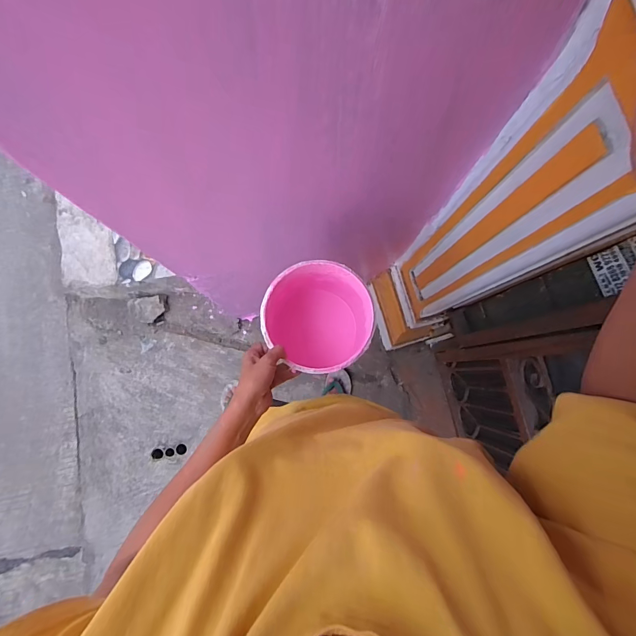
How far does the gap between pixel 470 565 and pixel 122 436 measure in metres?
1.53

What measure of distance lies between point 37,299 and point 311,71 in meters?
1.62

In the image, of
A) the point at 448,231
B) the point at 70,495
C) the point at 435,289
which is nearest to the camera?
the point at 448,231

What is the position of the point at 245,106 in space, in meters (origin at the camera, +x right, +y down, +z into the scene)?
(-0.077, -0.223, 0.381)

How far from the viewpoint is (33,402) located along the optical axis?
1.39m

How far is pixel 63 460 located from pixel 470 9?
5.702 ft

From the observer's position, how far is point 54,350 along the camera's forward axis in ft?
4.68

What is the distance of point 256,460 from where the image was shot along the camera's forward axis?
0.935 ft

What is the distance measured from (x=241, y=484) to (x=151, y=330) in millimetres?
1401

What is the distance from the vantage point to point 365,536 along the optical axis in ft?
0.66

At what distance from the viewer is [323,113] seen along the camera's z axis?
426mm

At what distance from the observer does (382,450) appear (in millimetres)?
279

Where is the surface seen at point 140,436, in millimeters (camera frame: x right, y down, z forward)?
(-704, 470, 1424)

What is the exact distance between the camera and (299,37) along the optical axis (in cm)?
32.1

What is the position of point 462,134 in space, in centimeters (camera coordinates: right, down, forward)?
(22.8, -28.9, 56.8)

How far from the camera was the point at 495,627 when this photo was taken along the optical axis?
0.17 m

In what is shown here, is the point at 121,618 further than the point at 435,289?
No

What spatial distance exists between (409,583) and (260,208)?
58.3 cm

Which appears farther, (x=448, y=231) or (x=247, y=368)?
(x=448, y=231)

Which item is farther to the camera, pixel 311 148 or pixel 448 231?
pixel 448 231

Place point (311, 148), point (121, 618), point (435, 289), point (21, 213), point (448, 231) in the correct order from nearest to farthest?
1. point (121, 618)
2. point (311, 148)
3. point (448, 231)
4. point (435, 289)
5. point (21, 213)

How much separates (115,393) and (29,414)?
31.6cm

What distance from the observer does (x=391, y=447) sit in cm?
27.7
